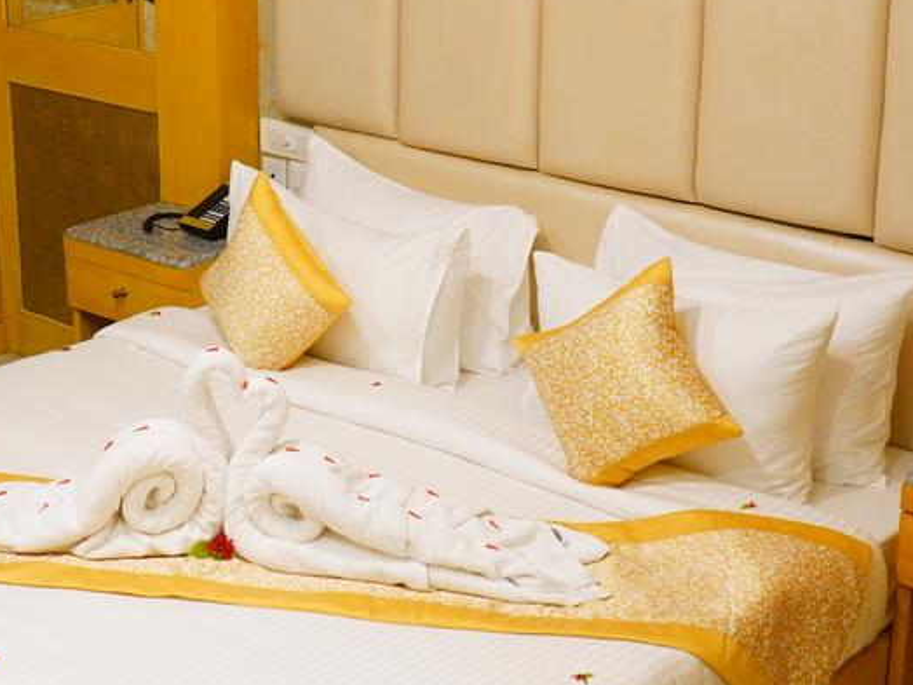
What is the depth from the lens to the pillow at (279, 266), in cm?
406.6
